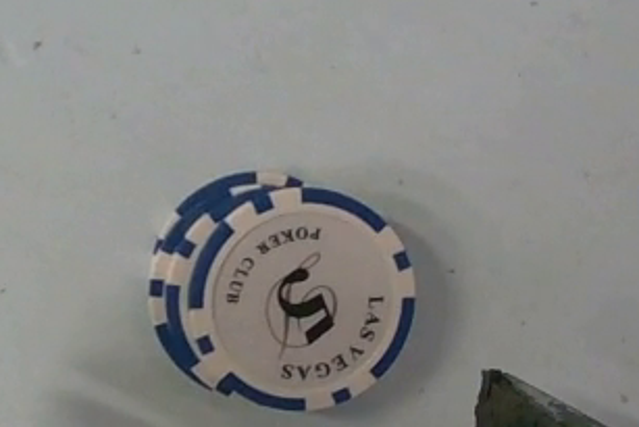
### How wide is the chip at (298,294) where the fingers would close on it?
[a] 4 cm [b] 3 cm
a

